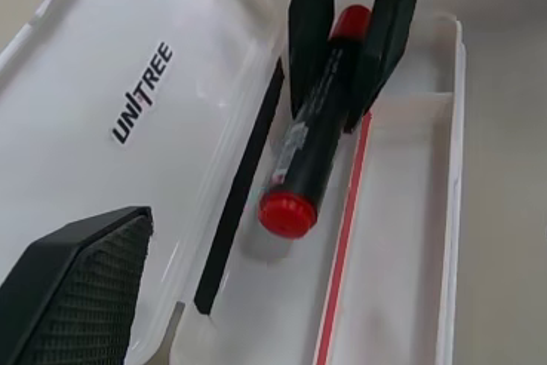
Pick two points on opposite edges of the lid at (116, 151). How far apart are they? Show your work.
Actual span ~ 9.4 cm
Opposite edges: (0, 55), (212, 229)
Apparent span = sqrt((212 - 0)**2 + (229 - 55)**2) = 274 px
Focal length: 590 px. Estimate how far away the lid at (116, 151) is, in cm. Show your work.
Depth = focal length * actual span / apparent span = 590 * 9.4 / 274 = 20.2 cm
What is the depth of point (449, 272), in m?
0.192
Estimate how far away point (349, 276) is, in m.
0.209
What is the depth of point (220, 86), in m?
0.258
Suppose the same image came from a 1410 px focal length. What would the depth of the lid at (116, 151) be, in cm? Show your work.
Depth = focal length * actual span / apparent span = 1410 * 9.4 / 274 = 48.4 cm
